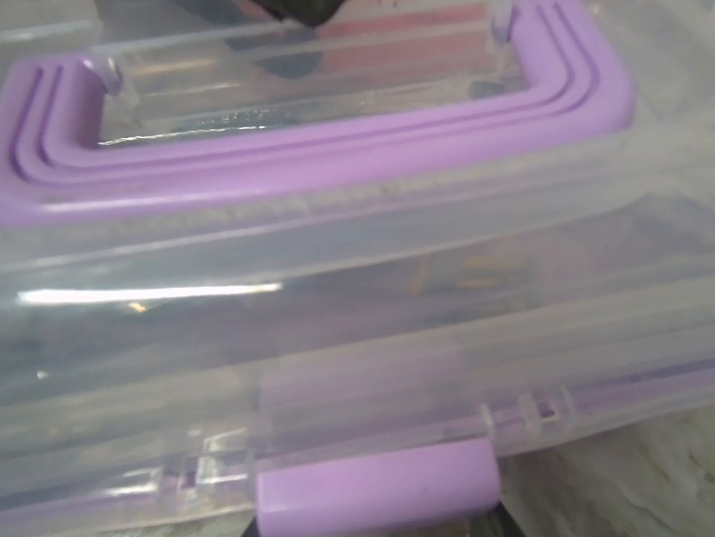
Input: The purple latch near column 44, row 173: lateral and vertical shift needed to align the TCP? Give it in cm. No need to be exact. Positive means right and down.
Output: [-7, -8]
